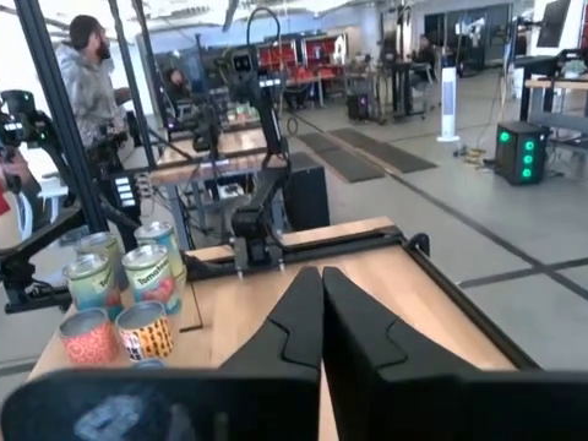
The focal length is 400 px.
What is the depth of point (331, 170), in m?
4.764
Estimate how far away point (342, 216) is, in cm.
344.6
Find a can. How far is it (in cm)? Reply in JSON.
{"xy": [142, 322], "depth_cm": 50.2}
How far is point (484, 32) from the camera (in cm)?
559.9
